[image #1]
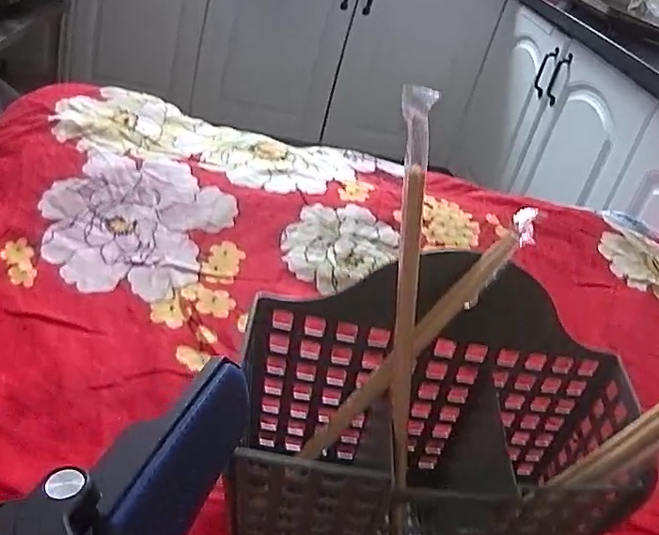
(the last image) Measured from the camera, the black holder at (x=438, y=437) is 11.5 in away.
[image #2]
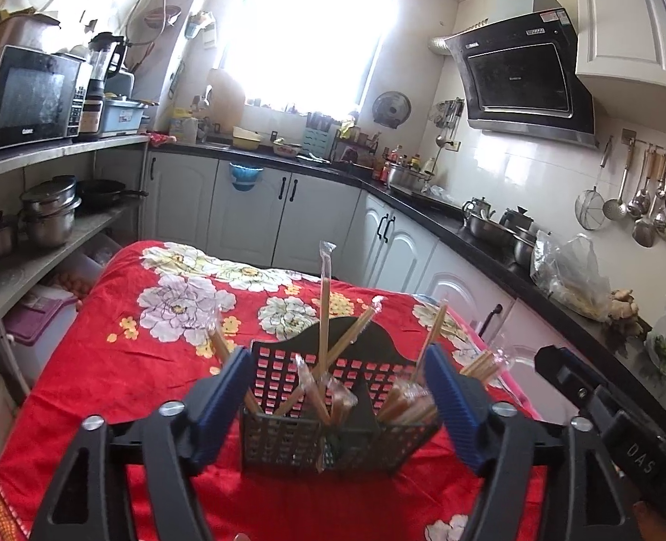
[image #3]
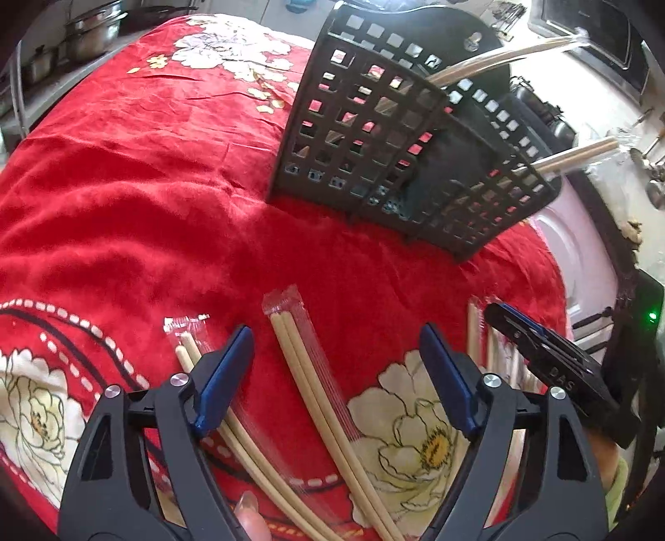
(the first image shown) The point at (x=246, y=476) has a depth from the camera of 8.3 in.
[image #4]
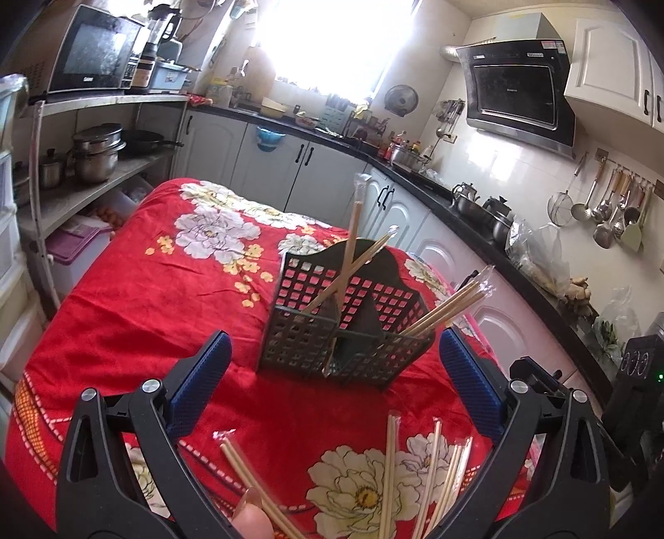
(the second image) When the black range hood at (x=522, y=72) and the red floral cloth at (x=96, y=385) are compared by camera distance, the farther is the black range hood.
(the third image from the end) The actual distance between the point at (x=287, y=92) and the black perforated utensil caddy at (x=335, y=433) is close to 86.6 in.
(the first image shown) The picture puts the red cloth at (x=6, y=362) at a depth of 12.4 in.
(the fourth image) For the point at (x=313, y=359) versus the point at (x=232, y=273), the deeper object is the point at (x=232, y=273).
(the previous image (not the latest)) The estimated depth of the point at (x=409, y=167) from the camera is 5.2 in.
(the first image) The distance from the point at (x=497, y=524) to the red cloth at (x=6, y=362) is 11.4 in.
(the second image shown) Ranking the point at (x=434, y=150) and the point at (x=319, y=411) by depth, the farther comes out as the point at (x=434, y=150).
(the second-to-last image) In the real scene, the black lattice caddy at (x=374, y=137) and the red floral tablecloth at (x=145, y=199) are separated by 4.9 in, point to point.
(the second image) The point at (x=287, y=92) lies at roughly 72.6 in from the camera.
